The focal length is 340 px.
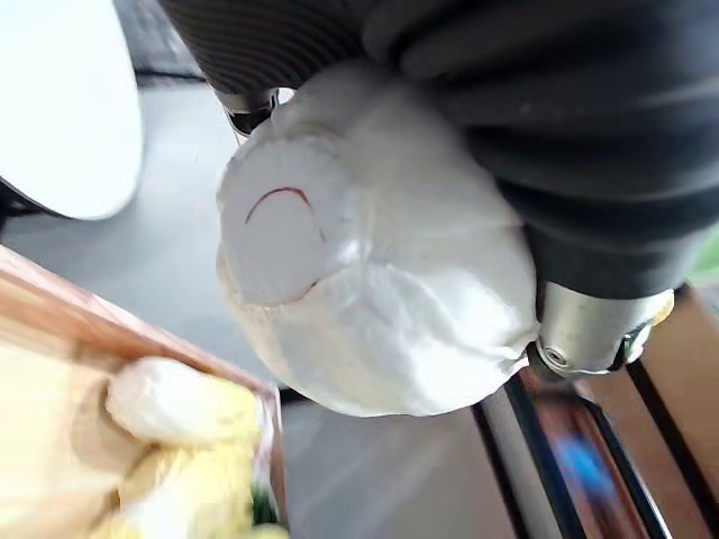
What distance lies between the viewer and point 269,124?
0.084m

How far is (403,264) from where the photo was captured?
7.3 centimetres

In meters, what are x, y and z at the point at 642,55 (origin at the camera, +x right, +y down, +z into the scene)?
(0.032, -0.026, 0.040)

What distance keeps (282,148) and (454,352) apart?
0.062 m

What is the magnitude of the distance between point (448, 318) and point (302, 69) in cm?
6.8

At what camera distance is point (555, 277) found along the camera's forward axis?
0.072m

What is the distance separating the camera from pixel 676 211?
0.173 ft

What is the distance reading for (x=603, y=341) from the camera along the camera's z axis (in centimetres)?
7.7

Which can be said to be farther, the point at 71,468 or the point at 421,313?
the point at 71,468

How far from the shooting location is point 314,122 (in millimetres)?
78

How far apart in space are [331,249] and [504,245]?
3.7cm

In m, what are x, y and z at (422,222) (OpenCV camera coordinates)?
(0.011, -0.012, 0.070)

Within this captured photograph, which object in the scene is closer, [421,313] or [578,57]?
[578,57]

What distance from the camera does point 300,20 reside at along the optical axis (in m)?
0.066

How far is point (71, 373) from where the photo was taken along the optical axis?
0.235 metres

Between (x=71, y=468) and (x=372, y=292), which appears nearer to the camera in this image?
(x=372, y=292)

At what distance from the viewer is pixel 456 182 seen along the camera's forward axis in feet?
0.221

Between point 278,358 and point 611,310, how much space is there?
7.9 cm

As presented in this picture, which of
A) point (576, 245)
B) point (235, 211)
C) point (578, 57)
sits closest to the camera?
point (578, 57)

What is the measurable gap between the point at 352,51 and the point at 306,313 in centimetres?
5.8

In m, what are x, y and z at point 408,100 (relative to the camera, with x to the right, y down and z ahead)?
(0.008, -0.037, 0.070)

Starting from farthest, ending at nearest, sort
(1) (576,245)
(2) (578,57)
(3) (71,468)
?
1. (3) (71,468)
2. (1) (576,245)
3. (2) (578,57)

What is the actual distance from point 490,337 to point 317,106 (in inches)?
2.66
